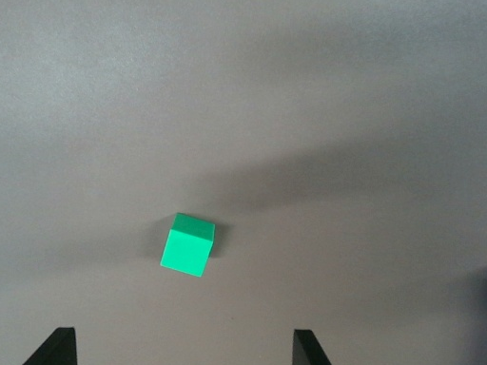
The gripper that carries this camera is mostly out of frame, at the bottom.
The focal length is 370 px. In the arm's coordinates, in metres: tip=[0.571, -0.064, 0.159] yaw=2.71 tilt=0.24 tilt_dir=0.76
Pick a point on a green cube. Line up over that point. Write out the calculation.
Green cube: pixel (189, 242)
Spot straight below the gripper: (209, 245)
Offset right in the picture ~ -0.015 m
Offset up in the picture ~ 0.002 m
Picture right, in the arm's axes = (cos(yaw), sin(yaw)) = (cos(2.71), sin(2.71)) = (-0.908, 0.418)
Picture up, in the arm's axes = (-sin(yaw), cos(yaw)) = (-0.418, -0.908)
Move = offset right * picture right + offset up * picture up = -0.015 * (-0.908, 0.418) + 0.002 * (-0.418, -0.908) = (0.013, -0.008) m
New position = tip + move = (0.571, -0.064) + (0.013, -0.008) = (0.584, -0.072) m
Length of the move = sqrt(0.013**2 + (-0.008)**2) = 0.015 m
Lined up before moving (within 0.02 m)? 0.015 < 0.02, so yes
